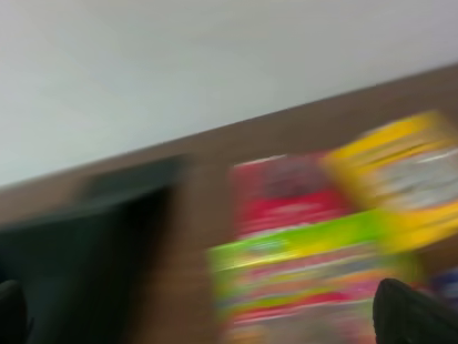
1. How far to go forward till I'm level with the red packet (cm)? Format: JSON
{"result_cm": 24.3}
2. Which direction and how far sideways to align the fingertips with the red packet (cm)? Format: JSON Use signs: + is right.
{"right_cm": 9.3}
